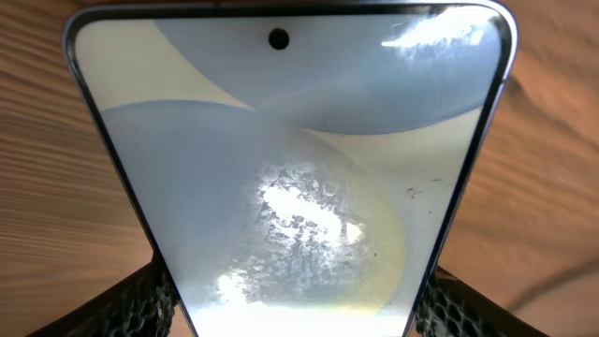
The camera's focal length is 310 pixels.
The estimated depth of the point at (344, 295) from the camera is 8.7 cm.
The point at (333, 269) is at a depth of 8.2 cm.
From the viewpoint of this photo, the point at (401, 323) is 9.2 cm away.
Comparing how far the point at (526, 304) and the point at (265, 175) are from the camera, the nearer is the point at (265, 175).
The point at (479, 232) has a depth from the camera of 17.3 cm.
